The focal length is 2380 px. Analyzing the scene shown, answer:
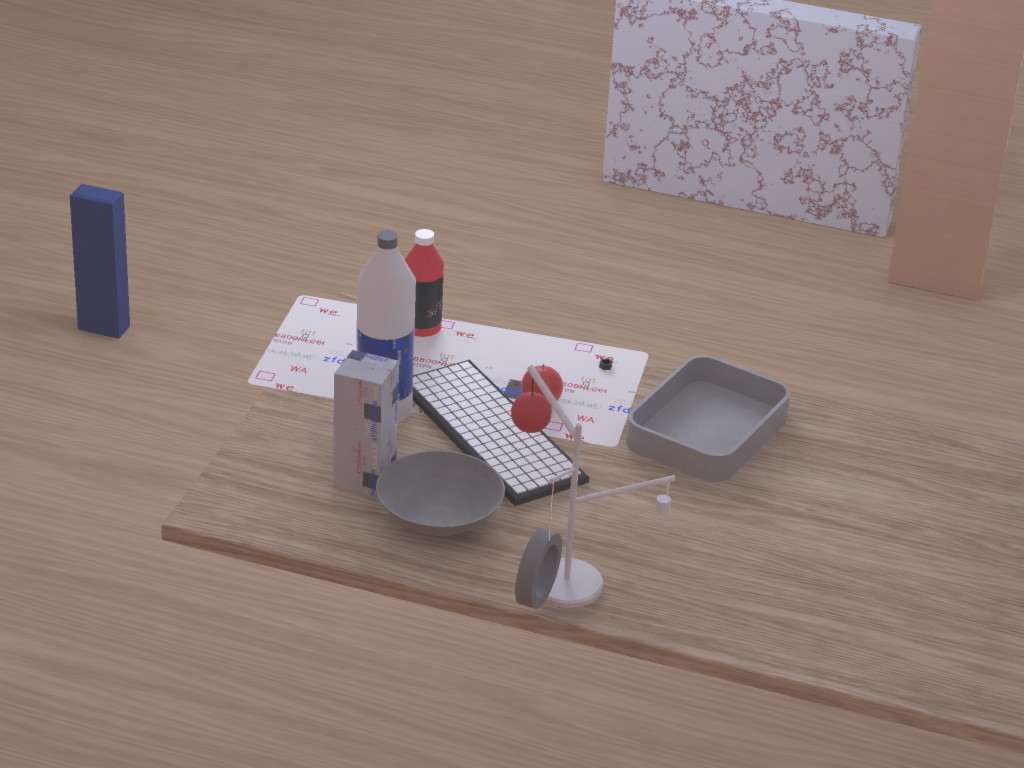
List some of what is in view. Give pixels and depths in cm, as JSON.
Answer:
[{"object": "ball", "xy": [531, 412], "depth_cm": 326.4}]

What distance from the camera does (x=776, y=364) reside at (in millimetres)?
5249

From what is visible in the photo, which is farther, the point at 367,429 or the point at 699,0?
the point at 699,0

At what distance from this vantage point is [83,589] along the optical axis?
448.6 cm

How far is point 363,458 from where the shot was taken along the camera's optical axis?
137.15 inches

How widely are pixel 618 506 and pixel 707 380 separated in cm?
37.3

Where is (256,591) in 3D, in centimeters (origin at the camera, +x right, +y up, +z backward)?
(-48.3, -39.2, -450.5)

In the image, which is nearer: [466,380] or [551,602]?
[551,602]

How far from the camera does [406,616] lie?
4465 millimetres

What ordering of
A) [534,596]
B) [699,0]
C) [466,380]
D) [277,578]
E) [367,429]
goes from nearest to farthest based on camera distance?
[534,596]
[367,429]
[466,380]
[277,578]
[699,0]

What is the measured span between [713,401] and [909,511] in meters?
0.383

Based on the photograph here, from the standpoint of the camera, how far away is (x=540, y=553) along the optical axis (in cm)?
320.0

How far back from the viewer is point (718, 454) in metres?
3.563

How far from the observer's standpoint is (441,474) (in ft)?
11.583

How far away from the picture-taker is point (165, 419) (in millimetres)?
4961

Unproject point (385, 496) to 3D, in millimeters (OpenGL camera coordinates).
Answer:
(-184, -164, -3464)

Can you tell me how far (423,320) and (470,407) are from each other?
0.238 metres

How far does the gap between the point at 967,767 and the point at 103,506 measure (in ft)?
5.713
